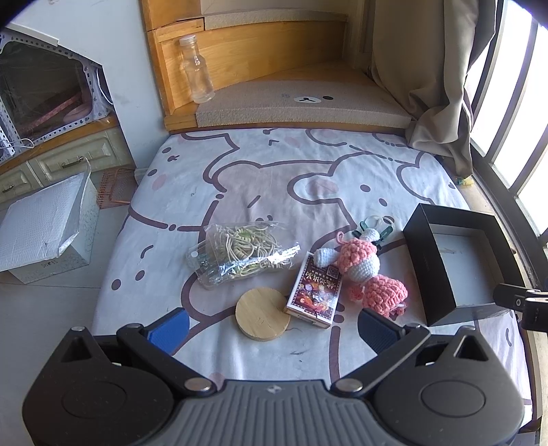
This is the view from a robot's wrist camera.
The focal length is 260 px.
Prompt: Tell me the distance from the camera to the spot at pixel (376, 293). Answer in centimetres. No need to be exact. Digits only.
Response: 28

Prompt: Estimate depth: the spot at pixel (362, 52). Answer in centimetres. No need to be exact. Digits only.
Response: 71

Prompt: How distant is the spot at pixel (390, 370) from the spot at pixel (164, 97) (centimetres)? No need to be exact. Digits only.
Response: 65

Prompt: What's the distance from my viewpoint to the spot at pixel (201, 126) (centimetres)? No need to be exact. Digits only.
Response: 55

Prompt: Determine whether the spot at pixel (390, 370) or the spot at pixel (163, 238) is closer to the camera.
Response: spot at pixel (390, 370)

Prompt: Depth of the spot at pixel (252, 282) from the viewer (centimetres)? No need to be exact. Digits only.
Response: 34

